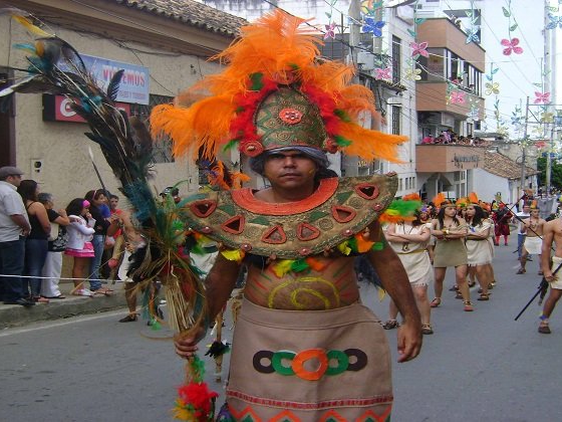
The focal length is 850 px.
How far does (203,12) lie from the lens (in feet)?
63.5

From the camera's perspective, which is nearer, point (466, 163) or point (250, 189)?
point (250, 189)

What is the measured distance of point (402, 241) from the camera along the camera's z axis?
1053 centimetres

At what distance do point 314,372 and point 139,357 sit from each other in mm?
4904

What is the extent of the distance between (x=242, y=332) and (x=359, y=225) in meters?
0.75

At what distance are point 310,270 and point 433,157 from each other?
35882mm

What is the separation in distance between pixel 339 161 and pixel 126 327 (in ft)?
31.4

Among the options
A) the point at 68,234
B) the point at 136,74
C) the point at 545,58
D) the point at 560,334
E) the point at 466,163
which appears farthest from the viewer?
the point at 466,163

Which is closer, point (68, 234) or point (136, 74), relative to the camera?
point (68, 234)

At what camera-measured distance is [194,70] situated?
17.9 meters

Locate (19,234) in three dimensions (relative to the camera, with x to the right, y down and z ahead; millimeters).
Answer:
(-3246, 293, 10657)

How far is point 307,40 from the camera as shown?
4447 millimetres

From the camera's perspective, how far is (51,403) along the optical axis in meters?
6.59

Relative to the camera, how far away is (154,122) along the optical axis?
4.37m

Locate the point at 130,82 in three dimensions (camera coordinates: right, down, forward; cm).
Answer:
(-274, -233, 1559)

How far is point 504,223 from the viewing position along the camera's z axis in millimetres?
26457

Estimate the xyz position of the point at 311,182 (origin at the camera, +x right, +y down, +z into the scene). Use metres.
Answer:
(0.15, -0.14, 4.22)

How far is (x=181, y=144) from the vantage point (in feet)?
14.6

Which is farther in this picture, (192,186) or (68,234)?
(192,186)

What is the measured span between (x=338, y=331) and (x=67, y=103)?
1570 mm

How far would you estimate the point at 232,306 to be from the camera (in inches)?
242

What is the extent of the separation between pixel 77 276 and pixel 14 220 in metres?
2.05

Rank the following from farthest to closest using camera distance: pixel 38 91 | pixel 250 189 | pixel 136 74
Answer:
pixel 136 74 → pixel 250 189 → pixel 38 91
